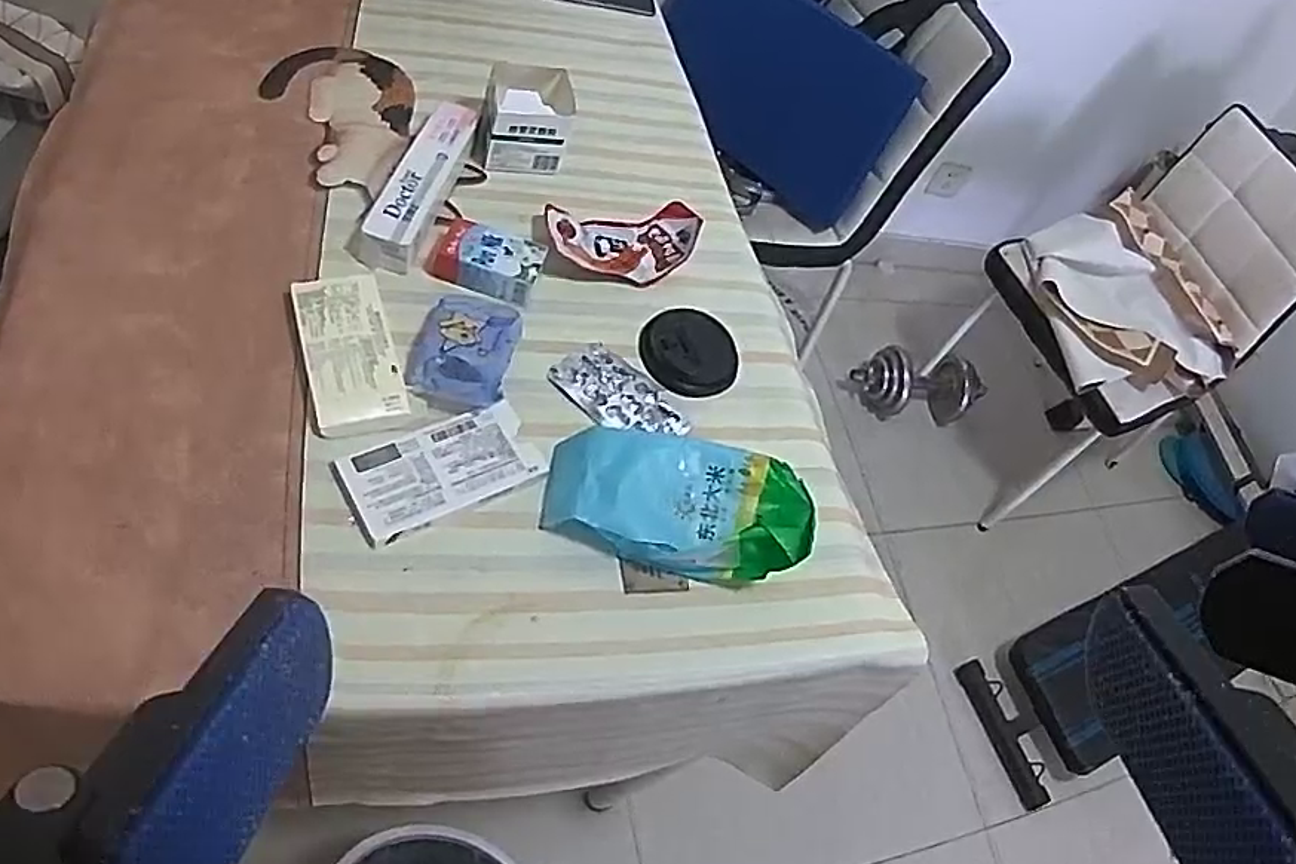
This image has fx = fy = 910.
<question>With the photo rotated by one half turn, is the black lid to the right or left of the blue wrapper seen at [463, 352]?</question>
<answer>Left</answer>
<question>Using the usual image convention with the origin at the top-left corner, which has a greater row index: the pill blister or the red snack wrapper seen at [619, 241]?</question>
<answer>The pill blister</answer>
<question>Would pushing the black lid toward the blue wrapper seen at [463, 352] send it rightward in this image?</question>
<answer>No</answer>
